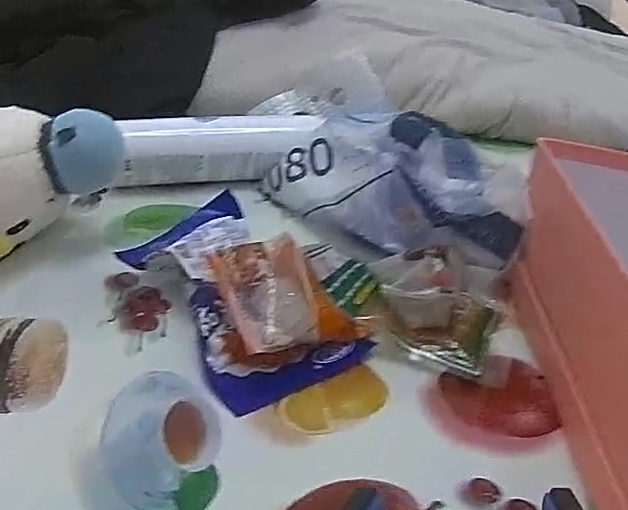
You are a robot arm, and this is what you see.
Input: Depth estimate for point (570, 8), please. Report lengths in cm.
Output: 134.5
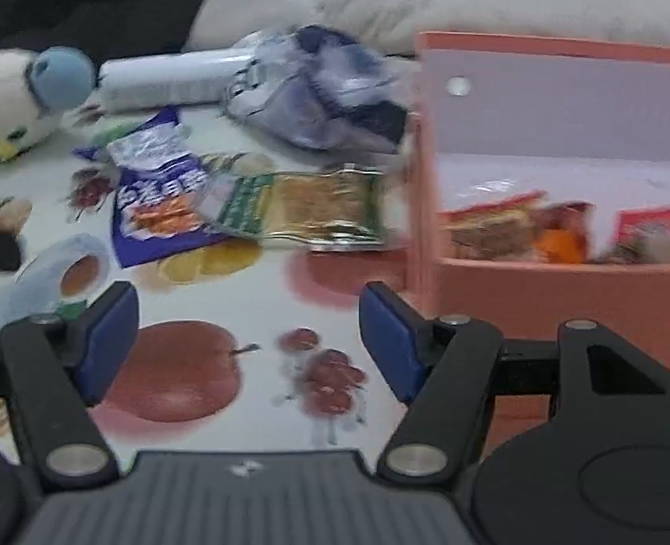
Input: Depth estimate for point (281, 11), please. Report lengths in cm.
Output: 67.7
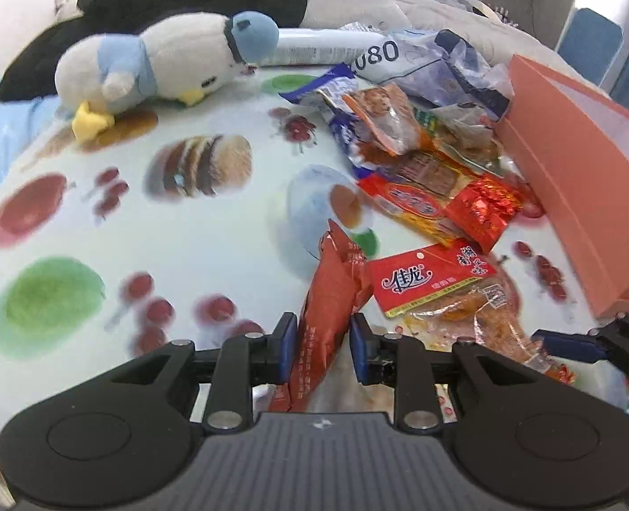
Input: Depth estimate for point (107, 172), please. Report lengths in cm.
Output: 26.5
